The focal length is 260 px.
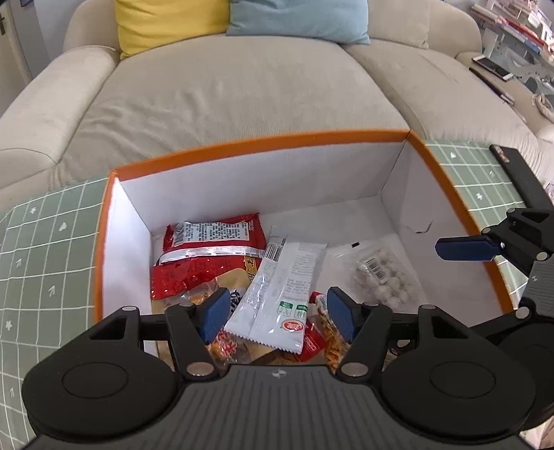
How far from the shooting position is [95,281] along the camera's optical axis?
13.9cm

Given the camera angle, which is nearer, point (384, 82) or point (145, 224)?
point (145, 224)

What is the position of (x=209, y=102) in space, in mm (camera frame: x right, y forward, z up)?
(-122, 428, 222)

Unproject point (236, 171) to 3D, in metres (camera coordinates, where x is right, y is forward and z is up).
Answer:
(-0.037, 0.234, 0.049)

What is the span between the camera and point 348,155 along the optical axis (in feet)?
0.826

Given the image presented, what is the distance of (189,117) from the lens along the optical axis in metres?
0.409

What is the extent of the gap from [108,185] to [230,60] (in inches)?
19.24

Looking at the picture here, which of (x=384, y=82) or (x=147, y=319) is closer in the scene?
(x=147, y=319)

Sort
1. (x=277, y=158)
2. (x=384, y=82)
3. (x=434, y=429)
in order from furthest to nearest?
(x=384, y=82), (x=277, y=158), (x=434, y=429)

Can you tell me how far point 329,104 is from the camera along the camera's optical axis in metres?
0.450

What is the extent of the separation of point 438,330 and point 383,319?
0.89 inches

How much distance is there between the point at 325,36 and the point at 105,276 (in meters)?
0.819

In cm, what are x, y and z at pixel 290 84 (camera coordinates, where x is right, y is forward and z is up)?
(2.7, 47.1, 27.9)

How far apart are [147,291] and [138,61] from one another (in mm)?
690

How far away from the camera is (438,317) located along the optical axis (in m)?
0.079

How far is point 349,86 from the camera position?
0.495 meters

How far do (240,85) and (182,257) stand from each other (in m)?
0.374

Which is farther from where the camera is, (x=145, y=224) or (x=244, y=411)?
(x=145, y=224)

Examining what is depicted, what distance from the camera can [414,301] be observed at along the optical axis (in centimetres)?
24.2

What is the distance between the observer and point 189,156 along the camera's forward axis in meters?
0.204

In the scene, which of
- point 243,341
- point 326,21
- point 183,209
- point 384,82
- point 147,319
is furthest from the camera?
point 326,21

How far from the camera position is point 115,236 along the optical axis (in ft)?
0.590

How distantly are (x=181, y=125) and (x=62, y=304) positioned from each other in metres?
0.330
